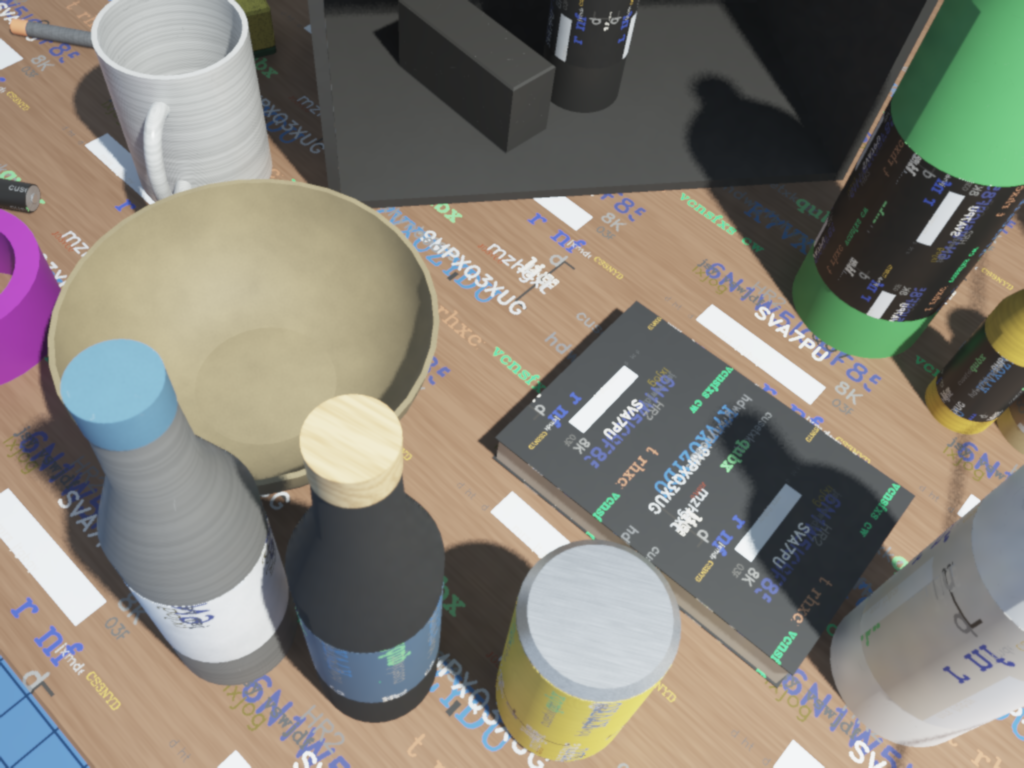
the bottle near x=180, y=518 distance from viewpoint = 326 mm
farther object (the spot at pixel x=820, y=329 | the book near x=706, y=486) = the spot at pixel x=820, y=329
the mug near x=188, y=106 distance from the bottle near x=180, y=518 = 308 mm
farther one between the spot at pixel x=187, y=128 and the spot at pixel x=949, y=715 = the spot at pixel x=187, y=128
more distant of the spot at pixel x=944, y=720 / the spot at pixel x=736, y=487 = the spot at pixel x=736, y=487
measured depth of the mug near x=188, y=106 = 543 mm
